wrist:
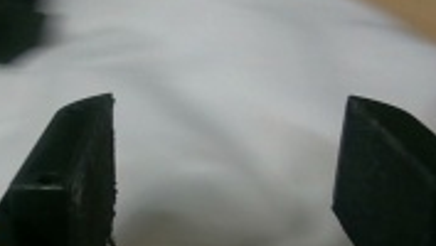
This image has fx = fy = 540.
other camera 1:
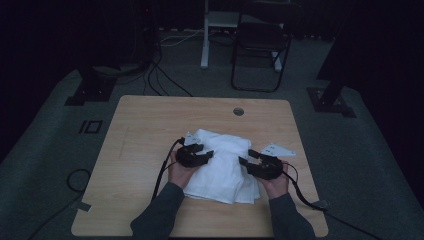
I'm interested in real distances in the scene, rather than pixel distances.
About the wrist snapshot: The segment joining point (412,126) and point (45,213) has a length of six centimetres.
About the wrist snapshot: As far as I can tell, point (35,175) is eight centimetres from the camera.
